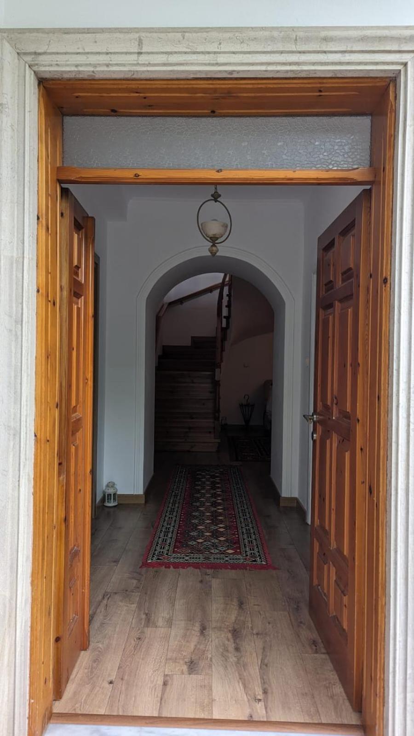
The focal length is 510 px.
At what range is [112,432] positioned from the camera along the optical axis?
17.0 feet

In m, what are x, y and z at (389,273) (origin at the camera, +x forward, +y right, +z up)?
(1.79, 0.64, 0.33)

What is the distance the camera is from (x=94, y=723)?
1982 mm

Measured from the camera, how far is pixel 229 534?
4.38 meters

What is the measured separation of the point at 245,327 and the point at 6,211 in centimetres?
922

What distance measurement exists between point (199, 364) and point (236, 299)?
5.02 ft

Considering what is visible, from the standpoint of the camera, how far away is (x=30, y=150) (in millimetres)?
1746

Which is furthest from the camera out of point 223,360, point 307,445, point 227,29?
point 223,360

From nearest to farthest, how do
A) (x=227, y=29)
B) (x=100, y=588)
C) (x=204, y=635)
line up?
(x=227, y=29), (x=204, y=635), (x=100, y=588)

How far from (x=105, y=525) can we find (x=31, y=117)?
11.8 feet

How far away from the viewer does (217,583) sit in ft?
11.1

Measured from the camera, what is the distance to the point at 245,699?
2170mm

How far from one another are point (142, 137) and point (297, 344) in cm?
351

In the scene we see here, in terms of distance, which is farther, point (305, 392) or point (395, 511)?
point (305, 392)

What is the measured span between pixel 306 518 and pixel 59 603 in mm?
2975

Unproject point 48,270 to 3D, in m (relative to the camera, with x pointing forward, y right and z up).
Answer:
(1.89, -0.58, 0.36)

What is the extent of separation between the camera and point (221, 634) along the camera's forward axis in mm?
2740

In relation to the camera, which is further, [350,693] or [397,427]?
[350,693]

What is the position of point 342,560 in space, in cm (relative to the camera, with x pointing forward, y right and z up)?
(231, 61, -87)

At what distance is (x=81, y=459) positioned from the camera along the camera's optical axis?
2.46 metres

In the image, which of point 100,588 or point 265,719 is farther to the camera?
point 100,588

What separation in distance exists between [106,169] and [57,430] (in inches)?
40.2

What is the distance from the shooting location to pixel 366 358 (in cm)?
202
